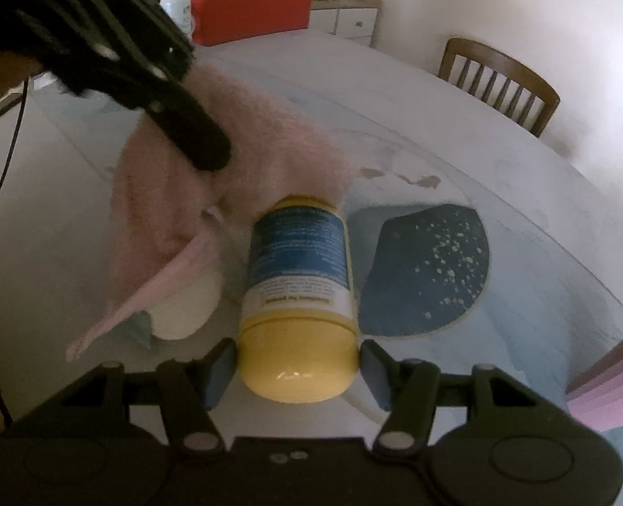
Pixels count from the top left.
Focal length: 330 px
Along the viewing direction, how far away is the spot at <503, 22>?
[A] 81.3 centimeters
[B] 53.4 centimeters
A

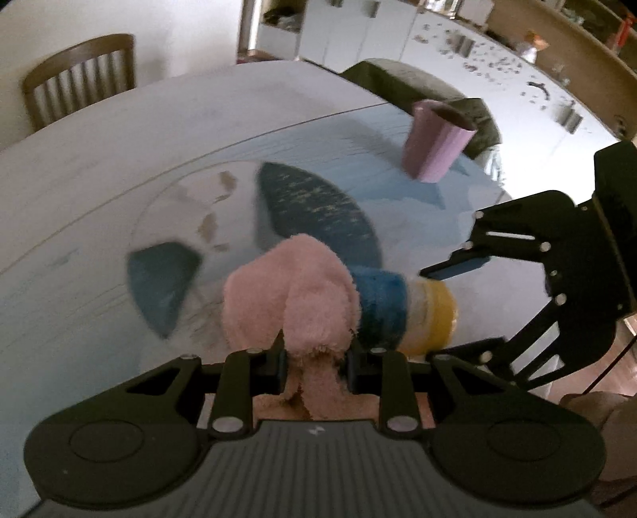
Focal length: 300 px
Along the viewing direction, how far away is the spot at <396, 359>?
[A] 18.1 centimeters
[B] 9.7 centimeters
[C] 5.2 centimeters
B

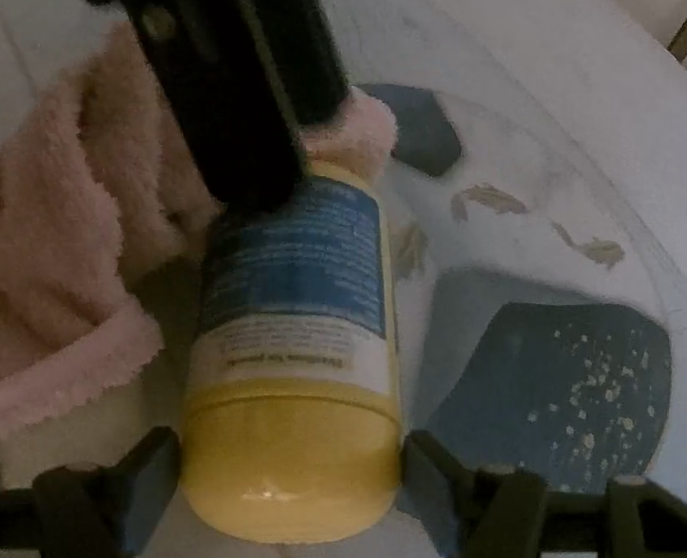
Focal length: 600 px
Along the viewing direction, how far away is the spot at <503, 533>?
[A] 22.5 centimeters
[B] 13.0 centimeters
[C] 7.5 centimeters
C

